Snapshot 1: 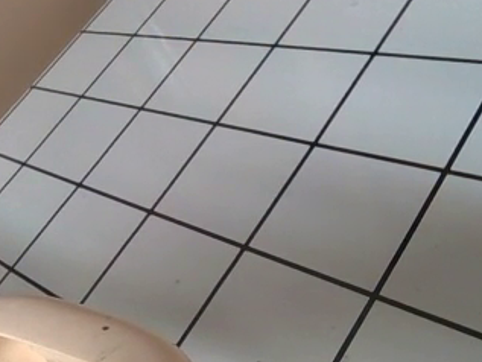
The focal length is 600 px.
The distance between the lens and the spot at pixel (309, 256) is 40.8 centimetres.
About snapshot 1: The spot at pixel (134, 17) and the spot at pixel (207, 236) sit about 37.4 centimetres from each other.
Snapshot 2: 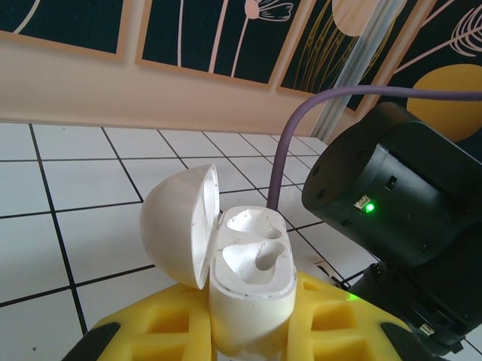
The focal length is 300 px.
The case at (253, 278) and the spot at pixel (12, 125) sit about 48.5 centimetres from each other.
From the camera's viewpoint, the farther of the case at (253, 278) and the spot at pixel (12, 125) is the spot at pixel (12, 125).
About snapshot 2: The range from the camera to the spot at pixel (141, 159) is 45.9 centimetres.
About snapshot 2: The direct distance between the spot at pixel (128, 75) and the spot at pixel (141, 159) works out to 16.8 centimetres.
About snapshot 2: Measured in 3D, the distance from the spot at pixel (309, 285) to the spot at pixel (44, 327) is 23.6 centimetres.
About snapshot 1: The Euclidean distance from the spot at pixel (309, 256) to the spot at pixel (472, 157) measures 12.1 centimetres.
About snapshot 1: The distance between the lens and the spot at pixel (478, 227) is 37.8 centimetres.
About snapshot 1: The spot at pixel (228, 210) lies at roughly 46.1 centimetres from the camera.
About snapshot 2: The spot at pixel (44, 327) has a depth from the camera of 22.4 centimetres.
